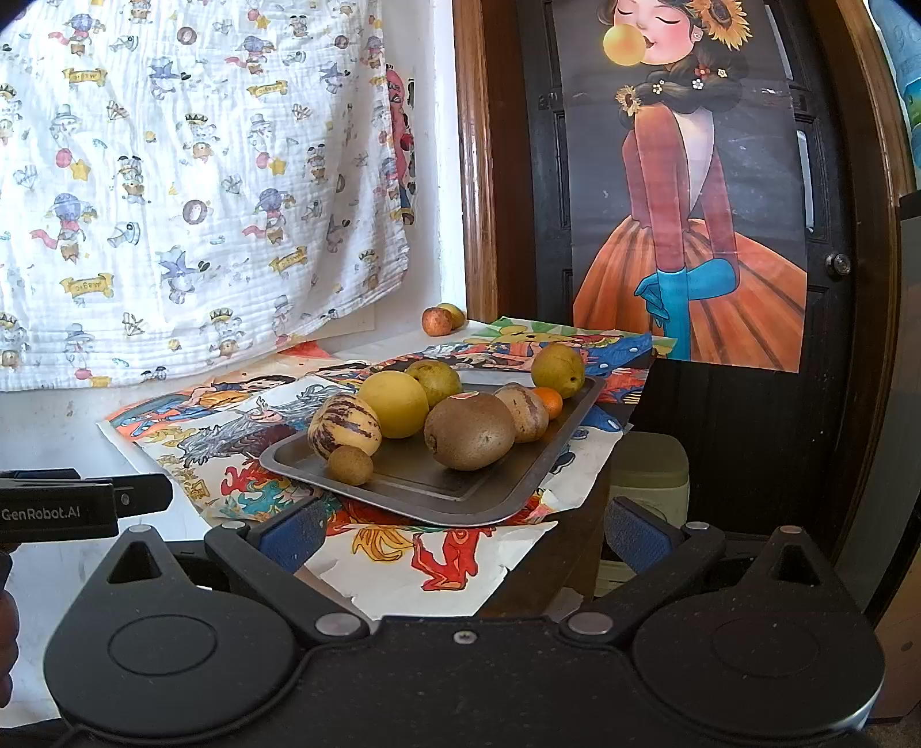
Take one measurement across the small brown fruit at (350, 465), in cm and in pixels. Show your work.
Actual size ≈ 3.1 cm
Edge pixels: (328, 458), (373, 473)
Apparent size = √((373 - 328)² + (473 - 458)²) = 47 px
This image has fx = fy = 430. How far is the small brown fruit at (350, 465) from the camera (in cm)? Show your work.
Distance = focal length × actual size / apparent size = 430 × 3.1 / 47 = 28.4 cm
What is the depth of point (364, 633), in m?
0.054
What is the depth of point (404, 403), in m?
0.336
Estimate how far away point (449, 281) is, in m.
0.950
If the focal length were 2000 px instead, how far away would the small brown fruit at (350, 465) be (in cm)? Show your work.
Distance = focal length × actual size / apparent size = 2000 × 3.1 / 47 = 131.9 cm
